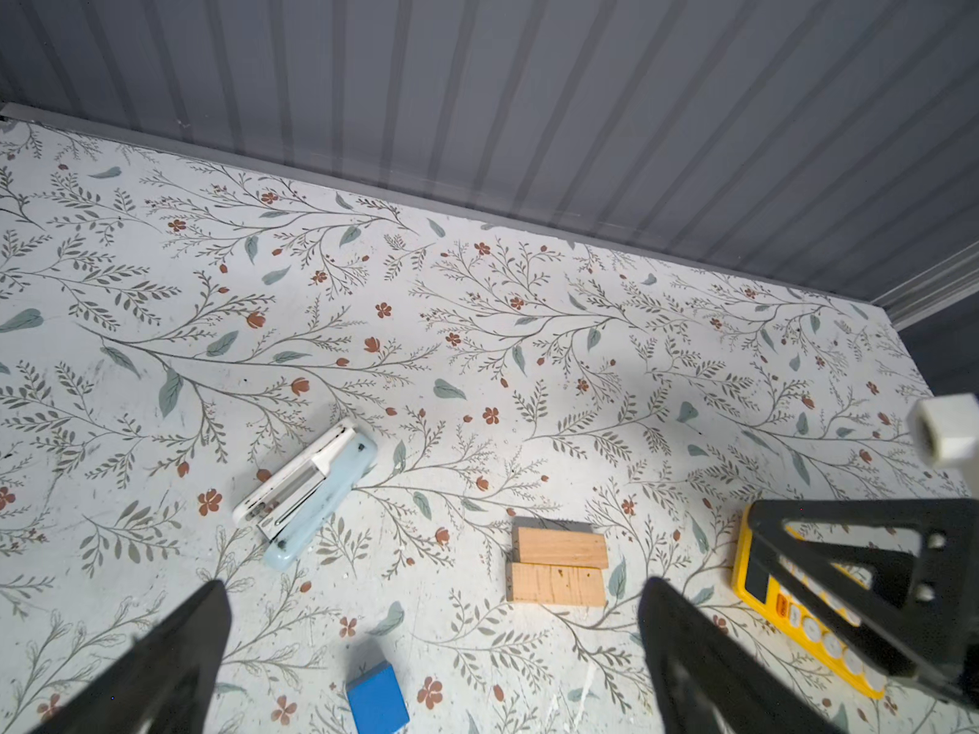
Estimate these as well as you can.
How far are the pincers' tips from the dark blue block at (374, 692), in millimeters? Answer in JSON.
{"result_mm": 203}

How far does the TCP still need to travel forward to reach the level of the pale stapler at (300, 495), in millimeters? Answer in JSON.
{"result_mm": 161}

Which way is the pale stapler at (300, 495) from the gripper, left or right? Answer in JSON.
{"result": "left"}

